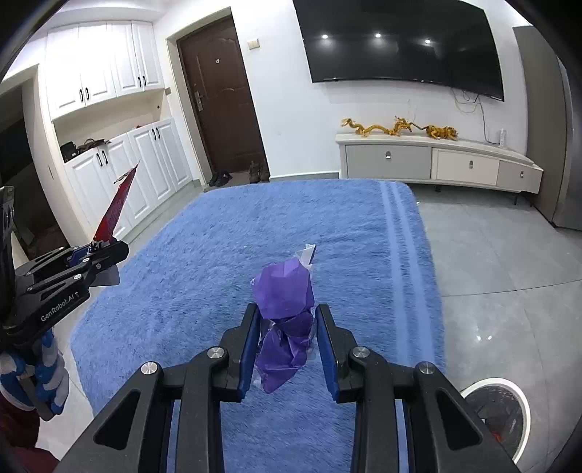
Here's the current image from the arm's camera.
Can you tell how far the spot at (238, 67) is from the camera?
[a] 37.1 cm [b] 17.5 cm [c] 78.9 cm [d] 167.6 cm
d

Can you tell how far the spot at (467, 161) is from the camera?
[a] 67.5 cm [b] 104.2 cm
b

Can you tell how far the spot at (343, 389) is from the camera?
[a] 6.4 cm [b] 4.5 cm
a

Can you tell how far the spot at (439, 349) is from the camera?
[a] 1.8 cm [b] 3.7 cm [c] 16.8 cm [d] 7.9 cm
c

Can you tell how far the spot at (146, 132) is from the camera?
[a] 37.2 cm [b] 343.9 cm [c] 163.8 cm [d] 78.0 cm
c

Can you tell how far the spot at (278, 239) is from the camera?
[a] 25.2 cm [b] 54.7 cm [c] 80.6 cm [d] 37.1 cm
d

